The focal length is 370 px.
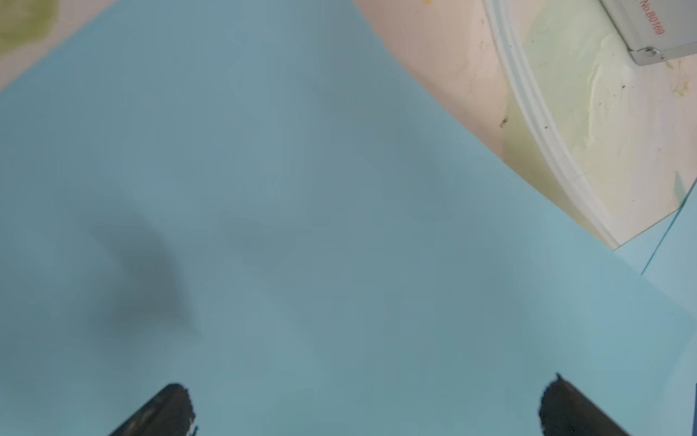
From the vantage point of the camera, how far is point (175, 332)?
119mm

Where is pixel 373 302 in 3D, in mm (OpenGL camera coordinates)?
(11, -32, -150)

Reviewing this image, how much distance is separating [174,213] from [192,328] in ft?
0.11

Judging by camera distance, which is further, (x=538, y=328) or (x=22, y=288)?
(x=538, y=328)

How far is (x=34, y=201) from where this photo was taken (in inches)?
3.97

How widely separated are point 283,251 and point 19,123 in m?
0.08

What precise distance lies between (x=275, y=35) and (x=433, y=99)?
7.0 cm

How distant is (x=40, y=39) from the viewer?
0.10 metres

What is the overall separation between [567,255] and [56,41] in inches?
9.47

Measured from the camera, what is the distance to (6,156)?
0.320 ft

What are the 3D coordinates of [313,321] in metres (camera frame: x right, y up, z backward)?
(-0.012, -0.035, -0.139)

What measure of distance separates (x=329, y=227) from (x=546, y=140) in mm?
133

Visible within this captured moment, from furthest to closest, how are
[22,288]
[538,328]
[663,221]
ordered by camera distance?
1. [663,221]
2. [538,328]
3. [22,288]

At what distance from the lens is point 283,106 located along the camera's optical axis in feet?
0.42

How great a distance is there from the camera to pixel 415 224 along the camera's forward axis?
6.15 inches

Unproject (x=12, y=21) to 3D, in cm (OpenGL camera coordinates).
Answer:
(-8.3, 4.6, -9.5)

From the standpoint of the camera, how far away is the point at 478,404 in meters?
0.18

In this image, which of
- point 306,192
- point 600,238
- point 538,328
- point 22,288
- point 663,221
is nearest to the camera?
point 22,288

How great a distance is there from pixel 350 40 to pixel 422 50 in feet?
0.11

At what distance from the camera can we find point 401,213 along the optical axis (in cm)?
15.3

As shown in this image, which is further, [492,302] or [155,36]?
[492,302]

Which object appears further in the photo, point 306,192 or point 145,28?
point 306,192

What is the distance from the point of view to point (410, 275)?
0.517 feet
